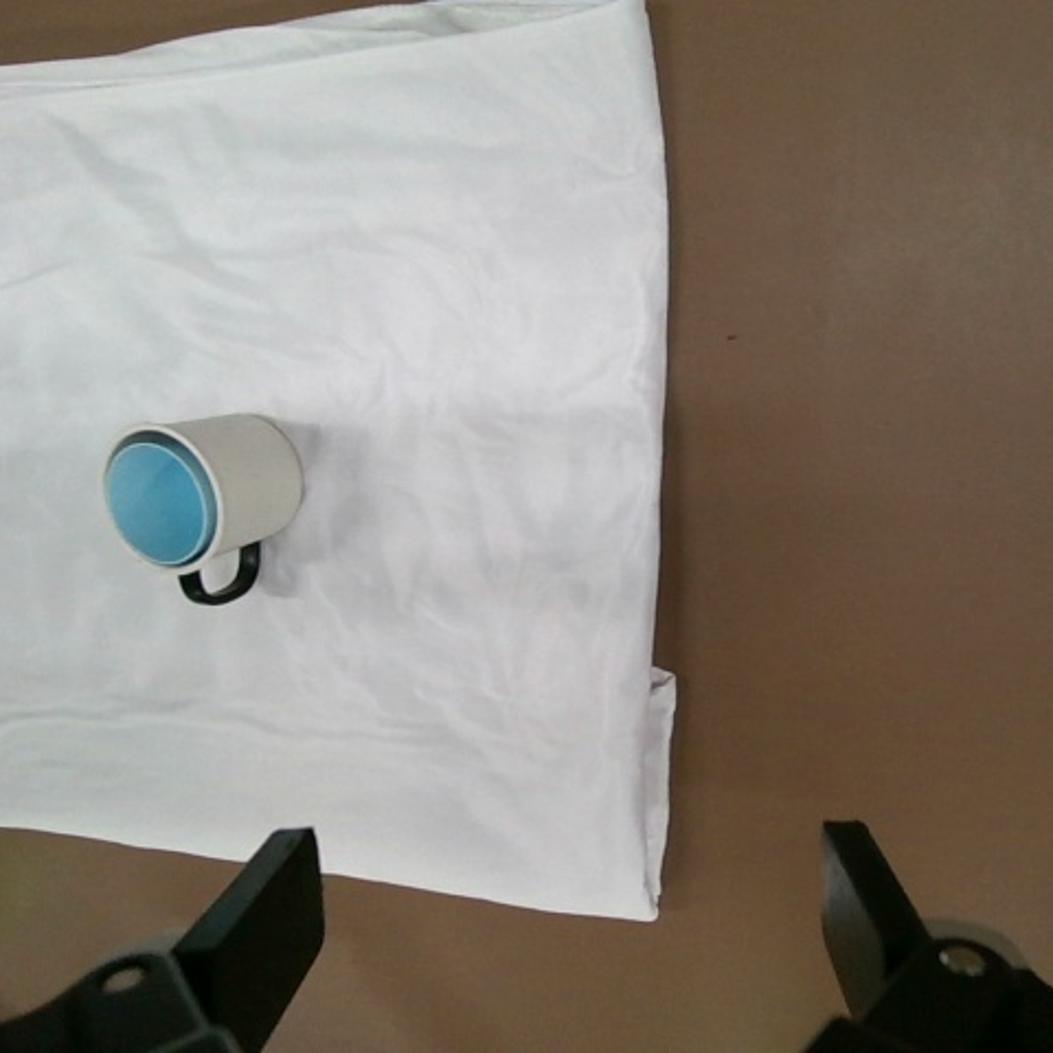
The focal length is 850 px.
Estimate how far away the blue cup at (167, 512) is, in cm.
49.5
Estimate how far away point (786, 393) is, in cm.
52.1
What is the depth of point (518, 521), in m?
0.568
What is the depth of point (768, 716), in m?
0.573
